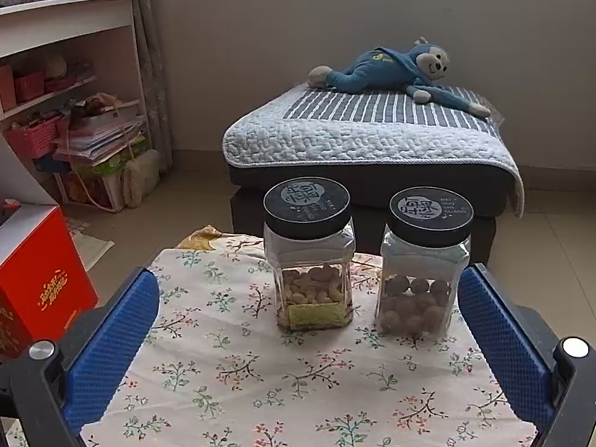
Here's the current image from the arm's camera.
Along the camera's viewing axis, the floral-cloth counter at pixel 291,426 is 30.1 centimetres out.
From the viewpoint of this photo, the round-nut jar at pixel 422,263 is 34.9 centimetres away.
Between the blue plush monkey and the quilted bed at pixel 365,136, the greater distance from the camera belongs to the blue plush monkey.
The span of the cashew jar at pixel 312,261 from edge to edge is 9.1 centimetres.
